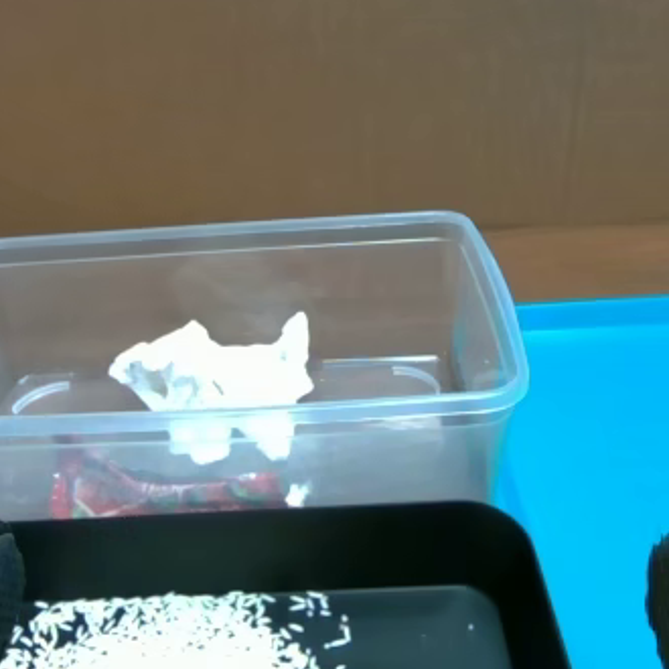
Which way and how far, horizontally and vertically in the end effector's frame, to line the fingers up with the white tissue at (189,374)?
Left: 3.1 inches, then down: 4.1 inches
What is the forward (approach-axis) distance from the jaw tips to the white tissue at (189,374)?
9.0 inches
